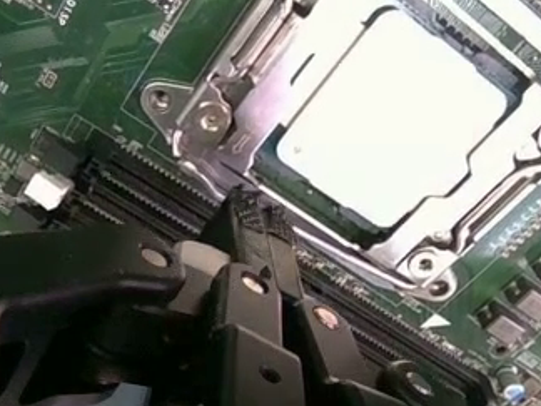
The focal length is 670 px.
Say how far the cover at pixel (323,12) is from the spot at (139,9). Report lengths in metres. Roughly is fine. 0.04 m
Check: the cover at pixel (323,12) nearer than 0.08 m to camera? no
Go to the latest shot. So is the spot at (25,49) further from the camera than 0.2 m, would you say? no
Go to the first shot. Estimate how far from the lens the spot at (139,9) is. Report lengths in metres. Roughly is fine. 0.15 m
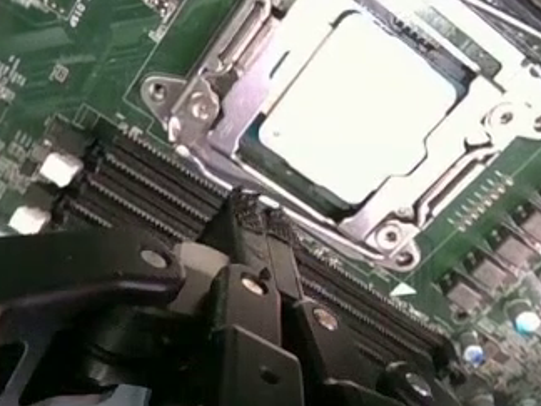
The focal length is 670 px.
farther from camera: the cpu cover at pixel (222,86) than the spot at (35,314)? yes
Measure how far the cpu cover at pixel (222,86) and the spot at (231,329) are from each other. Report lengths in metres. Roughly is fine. 0.10 m
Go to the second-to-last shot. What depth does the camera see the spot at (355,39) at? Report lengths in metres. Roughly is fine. 0.15 m
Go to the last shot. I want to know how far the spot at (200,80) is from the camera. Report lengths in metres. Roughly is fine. 0.18 m
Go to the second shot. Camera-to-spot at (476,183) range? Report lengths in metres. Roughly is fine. 0.21 m
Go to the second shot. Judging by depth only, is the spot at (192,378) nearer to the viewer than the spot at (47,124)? yes
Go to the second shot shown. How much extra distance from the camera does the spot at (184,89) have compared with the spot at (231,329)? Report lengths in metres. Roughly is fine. 0.09 m
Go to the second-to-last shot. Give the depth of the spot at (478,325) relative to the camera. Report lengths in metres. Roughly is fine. 0.20 m
